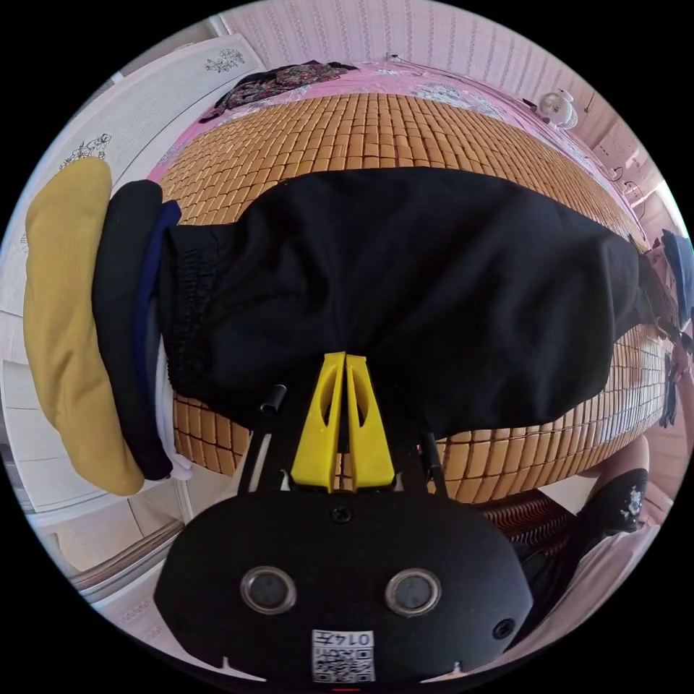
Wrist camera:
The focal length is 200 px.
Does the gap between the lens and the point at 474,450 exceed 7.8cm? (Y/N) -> Y
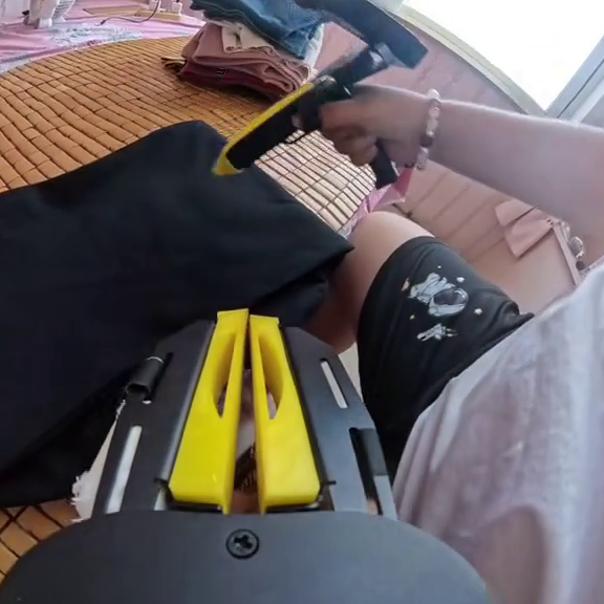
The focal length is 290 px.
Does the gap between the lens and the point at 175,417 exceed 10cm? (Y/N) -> N
